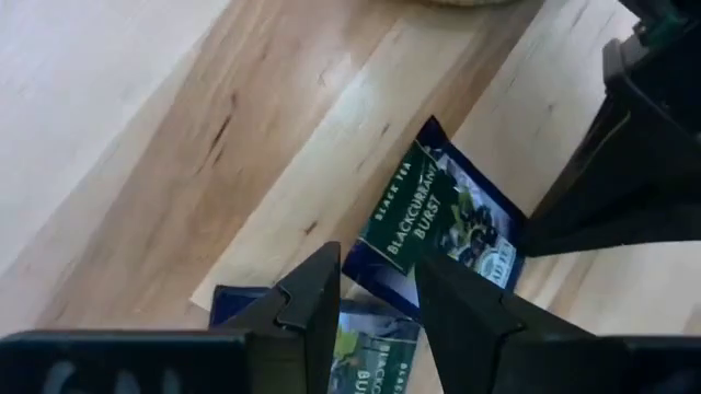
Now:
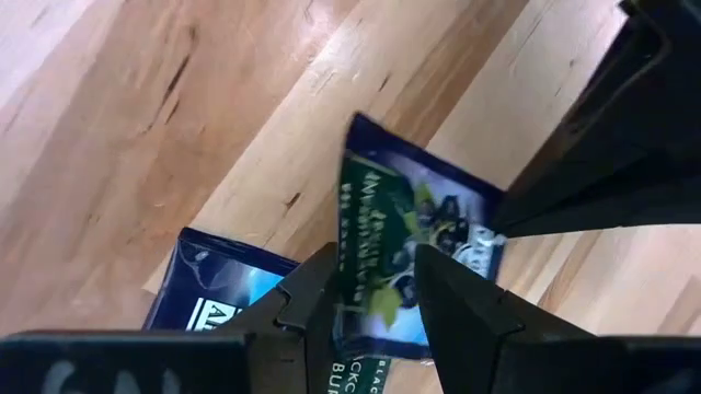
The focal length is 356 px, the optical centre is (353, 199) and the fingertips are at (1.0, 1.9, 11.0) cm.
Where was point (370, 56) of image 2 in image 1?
[372, 111]
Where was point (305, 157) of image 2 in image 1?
[319, 192]
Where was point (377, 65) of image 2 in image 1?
[377, 117]
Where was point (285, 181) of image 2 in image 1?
[303, 212]
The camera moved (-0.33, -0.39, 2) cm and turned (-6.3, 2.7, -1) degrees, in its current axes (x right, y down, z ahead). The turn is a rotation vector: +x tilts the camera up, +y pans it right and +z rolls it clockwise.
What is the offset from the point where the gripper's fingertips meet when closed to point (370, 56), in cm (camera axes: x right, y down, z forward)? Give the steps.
Match in image 1: (372, 111)
Lens distortion: small
With the camera's turn undone = (372, 111) rotated by (6.3, -2.7, 1) degrees = (357, 69)
Disparity in x = 357 - 370 = -13 px
Pixels from centre = 357 - 353 = 4 px
Depth = (focal length × move right - pixels from centre × move ahead) / disparity = (356 × (-0.33) - 4 × 2) / (-13) = (-117.48 - 8) / (-13) = -125.48 / (-13) = 9.7 cm
Right of the camera = (x - centre x) × depth / focal length = (370 - 353) × 9.7 / 356 = 0.5 cm
Down from the camera = (y - centre y) × depth / focal length = (56 - 199) × 9.7 / 356 = -3.9 cm
Offset = (right, down, depth) - fingertips = (0.5, -3.9, 9.7) - (1.0, 1.9, 11.0) = (-0.5, -5.8, -1.3) cm
Between the fingers? no
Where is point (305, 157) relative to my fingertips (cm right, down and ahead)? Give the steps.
Match in image 1: (319, 192)
Lens distortion: small
With the camera's turn undone = (319, 192) rotated by (6.3, -2.7, 1) degrees = (302, 152)
Disparity in y = 152 - 157 = -5 px, too small to triangulate
Estimated depth ≈ 9.7 cm
Right of the camera = (x - centre x) × depth / focal length = (305 - 353) × 9.7 / 356 = -1.3 cm
Down from the camera = (y - centre y) × depth / focal length = (157 - 199) × 9.7 / 356 = -1.1 cm
Offset = (right, down, depth) - fingertips = (-1.3, -1.1, 9.7) - (1.0, 1.9, 11.0) = (-2.3, -3.0, -1.3) cm
Between the fingers? no
